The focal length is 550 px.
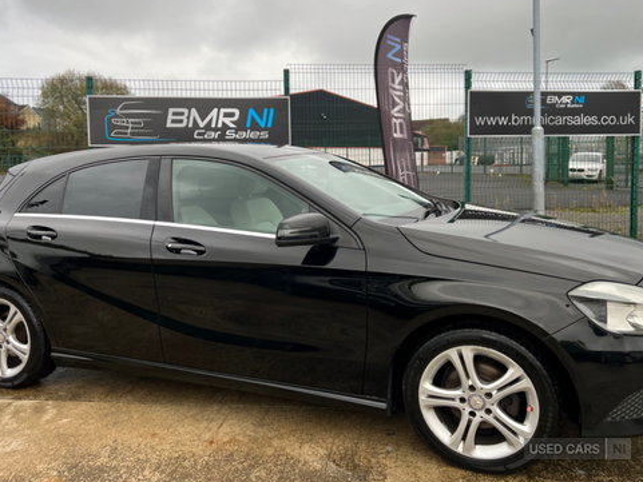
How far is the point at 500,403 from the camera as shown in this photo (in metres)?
2.50

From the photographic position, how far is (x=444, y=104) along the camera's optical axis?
7653 millimetres

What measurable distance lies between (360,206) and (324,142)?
4.71m

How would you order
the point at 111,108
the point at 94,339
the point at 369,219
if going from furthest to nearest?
the point at 111,108 > the point at 94,339 > the point at 369,219

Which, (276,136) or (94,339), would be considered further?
(276,136)

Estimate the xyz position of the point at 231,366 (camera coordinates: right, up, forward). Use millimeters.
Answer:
(-479, -670, 2961)

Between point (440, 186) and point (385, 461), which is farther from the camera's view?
point (440, 186)

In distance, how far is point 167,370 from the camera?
3.12 metres

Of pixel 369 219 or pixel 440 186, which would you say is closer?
pixel 369 219

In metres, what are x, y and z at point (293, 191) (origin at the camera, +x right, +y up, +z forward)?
(-0.15, 0.26, 2.89)

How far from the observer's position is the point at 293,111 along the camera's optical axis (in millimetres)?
7570

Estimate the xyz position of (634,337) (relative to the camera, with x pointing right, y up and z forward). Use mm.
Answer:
(1273, -390, 2300)

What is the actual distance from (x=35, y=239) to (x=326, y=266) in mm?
1899

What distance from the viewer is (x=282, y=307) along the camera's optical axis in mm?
2761

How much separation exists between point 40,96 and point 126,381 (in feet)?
16.3

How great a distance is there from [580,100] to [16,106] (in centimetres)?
781

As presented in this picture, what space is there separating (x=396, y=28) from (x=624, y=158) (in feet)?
16.3

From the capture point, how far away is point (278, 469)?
2645 millimetres

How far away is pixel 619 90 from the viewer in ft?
26.4

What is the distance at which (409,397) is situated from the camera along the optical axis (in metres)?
2.59

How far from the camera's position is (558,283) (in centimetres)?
237

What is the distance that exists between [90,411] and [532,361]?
2.50 m

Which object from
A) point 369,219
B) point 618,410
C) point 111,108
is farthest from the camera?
point 111,108
